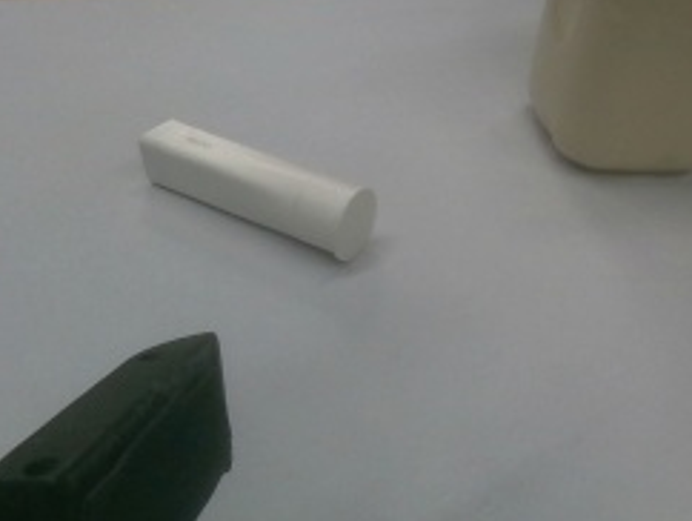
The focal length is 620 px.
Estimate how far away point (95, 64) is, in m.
0.294
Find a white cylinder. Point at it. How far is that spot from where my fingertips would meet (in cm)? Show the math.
Where the fingertips would meet: pixel (494, 356), depth ≈ 11.2 cm
White cylinder: pixel (318, 210), depth ≈ 20.3 cm
Forward = object depth - fingertip depth = 20.3 - 11.2 = 9.1 cm
Right of the fingertips ≈ -4.9 cm
Down from the fingertips ≈ -4.2 cm
Distance = √(forward² + right² + down²) = √(9.1² + (-4.9)² + (-4.2)²) = 11.2 cm
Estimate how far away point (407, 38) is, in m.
0.359
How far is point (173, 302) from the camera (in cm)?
19.3
